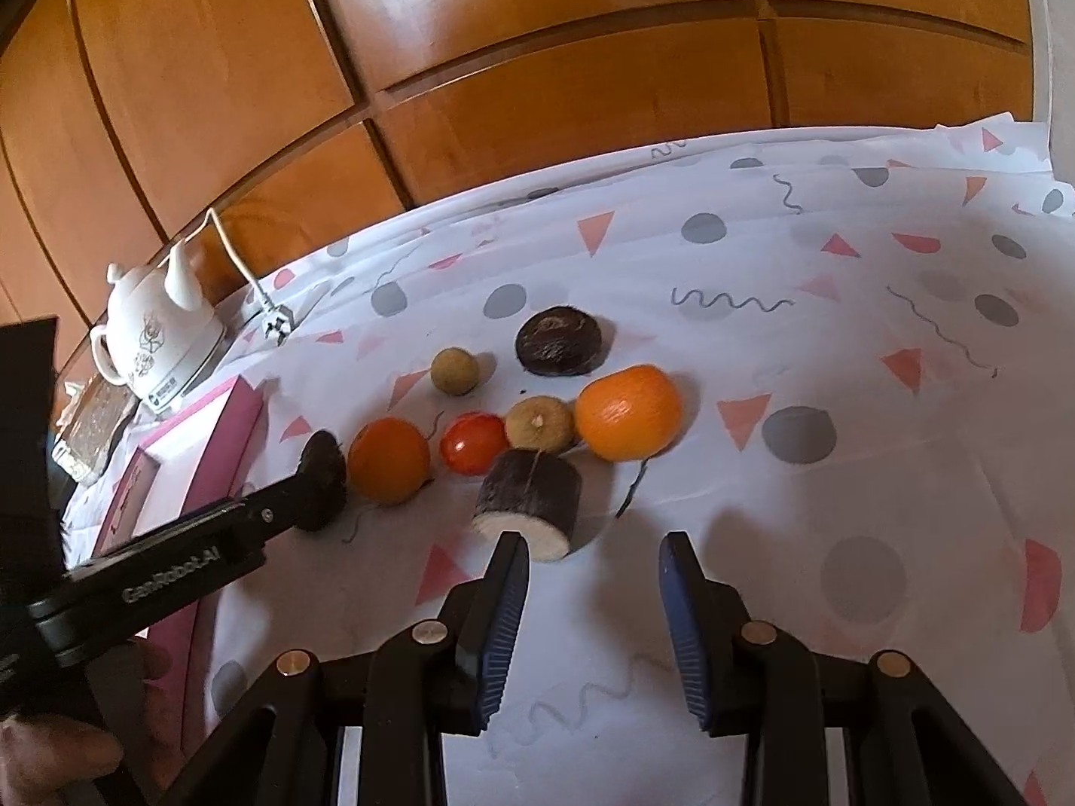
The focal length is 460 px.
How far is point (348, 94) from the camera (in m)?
0.320
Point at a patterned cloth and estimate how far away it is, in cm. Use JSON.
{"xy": [943, 443], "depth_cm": 14.6}
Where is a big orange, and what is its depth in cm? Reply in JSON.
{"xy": [630, 413], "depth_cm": 16.6}
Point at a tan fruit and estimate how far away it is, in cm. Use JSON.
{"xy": [453, 368], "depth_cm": 23.1}
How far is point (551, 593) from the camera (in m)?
0.152
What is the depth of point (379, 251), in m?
0.410
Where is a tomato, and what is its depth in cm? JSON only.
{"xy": [471, 443], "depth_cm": 18.7}
